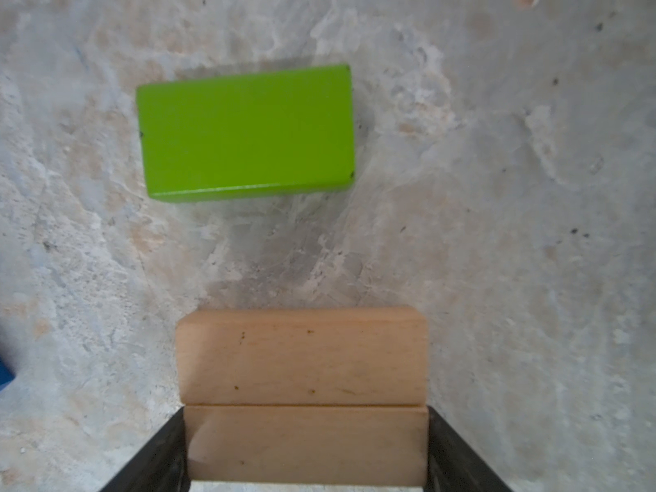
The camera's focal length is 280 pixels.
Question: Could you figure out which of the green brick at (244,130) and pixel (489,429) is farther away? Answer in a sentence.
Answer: Pixel (489,429) is the more distant one.

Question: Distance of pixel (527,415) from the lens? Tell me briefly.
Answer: Depth: 9.8 cm.

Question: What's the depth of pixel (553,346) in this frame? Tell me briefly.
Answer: About 9.7 cm.

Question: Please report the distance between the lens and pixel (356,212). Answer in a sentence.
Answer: It's 9.4 cm away.

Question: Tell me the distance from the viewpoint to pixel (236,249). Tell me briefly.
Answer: 9.3 cm from the camera.

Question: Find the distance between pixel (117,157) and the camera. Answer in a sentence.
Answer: It's 9.0 cm away.

